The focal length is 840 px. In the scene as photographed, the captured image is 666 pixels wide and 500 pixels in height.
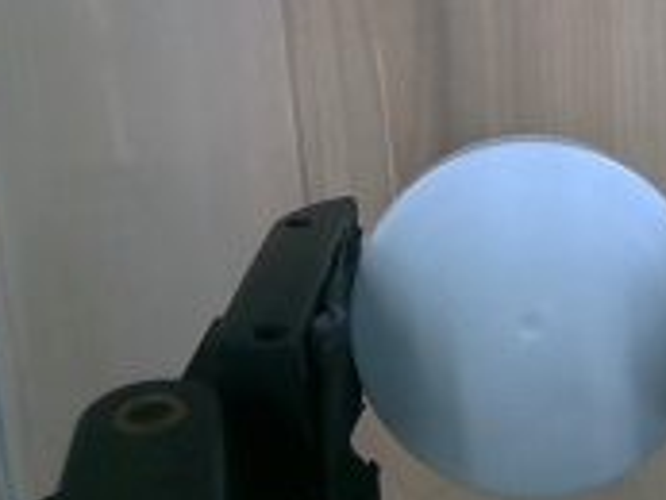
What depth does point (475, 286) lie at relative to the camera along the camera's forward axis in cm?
8.5

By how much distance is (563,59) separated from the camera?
0.143 metres

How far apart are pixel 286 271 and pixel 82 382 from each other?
100 millimetres

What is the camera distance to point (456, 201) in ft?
0.279

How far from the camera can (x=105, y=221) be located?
0.166m

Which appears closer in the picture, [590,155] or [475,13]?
[590,155]

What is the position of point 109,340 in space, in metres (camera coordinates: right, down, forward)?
(-0.042, 0.017, 0.170)

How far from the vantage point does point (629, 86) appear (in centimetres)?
14.1

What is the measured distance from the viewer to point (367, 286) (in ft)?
0.292

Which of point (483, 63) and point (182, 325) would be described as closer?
point (483, 63)

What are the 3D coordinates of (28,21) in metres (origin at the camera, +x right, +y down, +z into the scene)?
(-0.055, -0.043, 0.162)

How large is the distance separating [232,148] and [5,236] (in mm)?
48

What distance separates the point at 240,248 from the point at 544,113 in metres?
0.062

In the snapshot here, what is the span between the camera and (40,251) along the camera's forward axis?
0.557 feet

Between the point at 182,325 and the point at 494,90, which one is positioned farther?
the point at 182,325

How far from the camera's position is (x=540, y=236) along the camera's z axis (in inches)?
3.28

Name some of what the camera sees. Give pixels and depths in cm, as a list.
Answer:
- white bottle (525, 328): 8.4 cm

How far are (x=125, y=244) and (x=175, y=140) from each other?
0.073 feet
